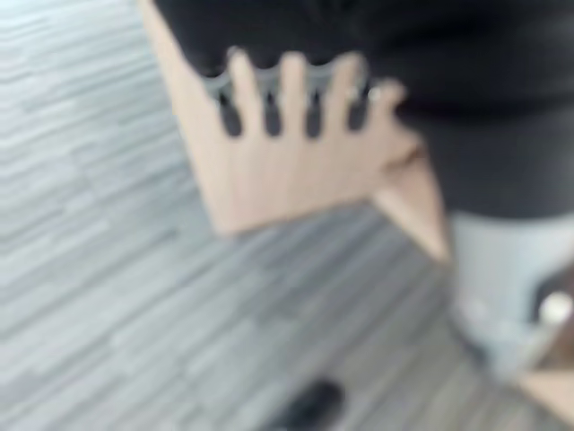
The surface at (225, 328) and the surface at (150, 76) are 81.6 centimetres apart.
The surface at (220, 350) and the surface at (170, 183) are 39.5 centimetres apart.
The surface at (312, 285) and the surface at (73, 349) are 41.5 centimetres apart.
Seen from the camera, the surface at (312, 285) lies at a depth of 52.8 centimetres.
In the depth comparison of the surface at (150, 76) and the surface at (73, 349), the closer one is the surface at (73, 349).
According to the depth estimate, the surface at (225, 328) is 48.6 centimetres from the camera.
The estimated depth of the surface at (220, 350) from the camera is 46.7 centimetres.
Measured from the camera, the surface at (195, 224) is 59.3 centimetres away.
